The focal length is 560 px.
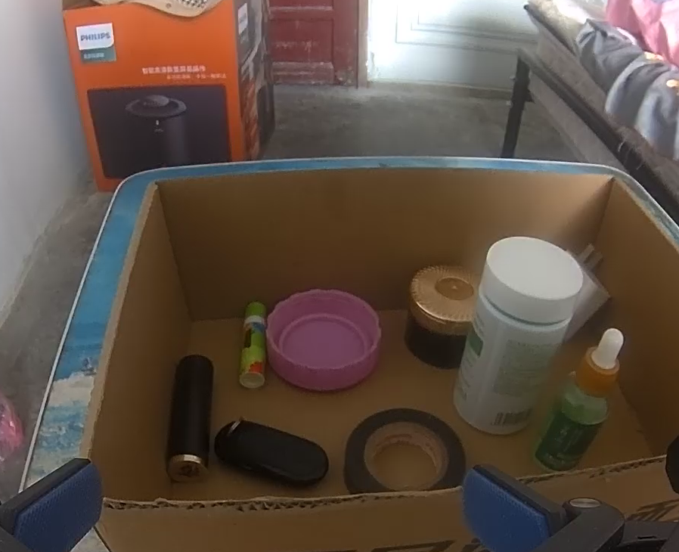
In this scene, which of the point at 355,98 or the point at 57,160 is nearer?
the point at 57,160

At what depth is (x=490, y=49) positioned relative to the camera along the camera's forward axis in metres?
1.941

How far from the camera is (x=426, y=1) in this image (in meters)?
1.837

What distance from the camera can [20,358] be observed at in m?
0.971

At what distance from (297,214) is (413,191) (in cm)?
7.3

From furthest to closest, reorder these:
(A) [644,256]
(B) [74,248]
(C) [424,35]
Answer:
(C) [424,35] > (B) [74,248] > (A) [644,256]

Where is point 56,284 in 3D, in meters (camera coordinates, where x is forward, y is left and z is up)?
(1.143, 0.620, -0.009)

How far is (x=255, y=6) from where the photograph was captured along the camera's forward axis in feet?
4.301

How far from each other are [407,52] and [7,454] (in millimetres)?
1798

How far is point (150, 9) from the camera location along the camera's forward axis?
1118mm

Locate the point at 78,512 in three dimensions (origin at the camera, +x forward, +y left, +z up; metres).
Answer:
(0.106, 0.056, -0.051)

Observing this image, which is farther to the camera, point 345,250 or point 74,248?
point 74,248

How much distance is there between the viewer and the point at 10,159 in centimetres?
108.6

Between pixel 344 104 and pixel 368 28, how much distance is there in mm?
317

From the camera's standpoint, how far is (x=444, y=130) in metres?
1.768

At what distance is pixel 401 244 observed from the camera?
36.9 cm

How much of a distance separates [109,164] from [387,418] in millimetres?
1297

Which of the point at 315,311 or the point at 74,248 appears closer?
the point at 315,311

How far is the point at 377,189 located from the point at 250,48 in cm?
113.9

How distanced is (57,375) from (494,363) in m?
0.278

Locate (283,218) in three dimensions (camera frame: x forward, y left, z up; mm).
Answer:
(346, 34, 36)

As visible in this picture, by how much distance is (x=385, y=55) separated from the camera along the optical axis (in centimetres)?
197.0

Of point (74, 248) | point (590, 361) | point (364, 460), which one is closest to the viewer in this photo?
point (590, 361)
